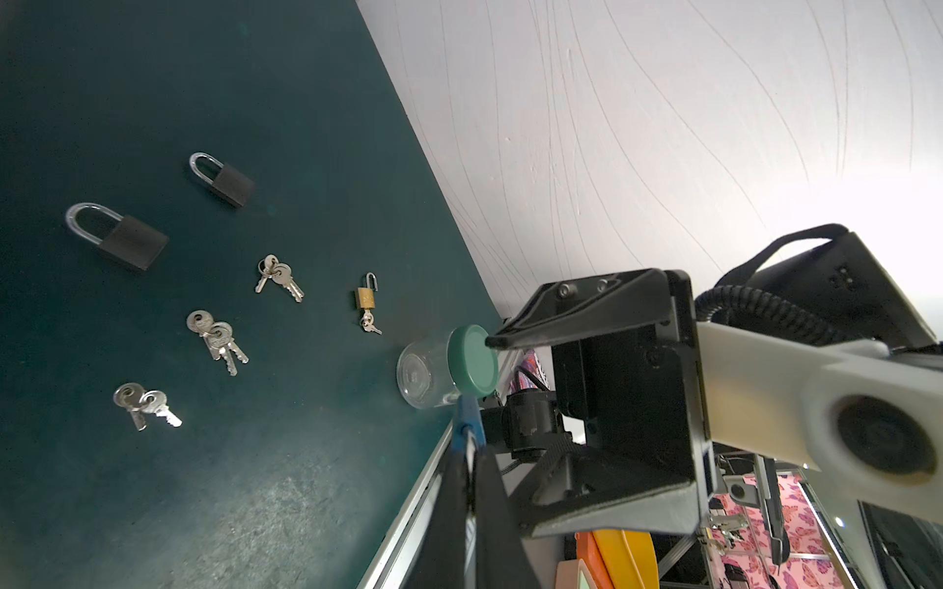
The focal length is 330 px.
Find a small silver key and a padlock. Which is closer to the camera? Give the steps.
Small silver key: pixel (270, 260), depth ≈ 32.9 cm
Padlock: pixel (135, 242), depth ≈ 23.9 cm
Comparison: 23.9 < 32.9
Answer: padlock
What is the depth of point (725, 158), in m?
0.55
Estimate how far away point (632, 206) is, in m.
0.62
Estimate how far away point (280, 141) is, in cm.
38.7
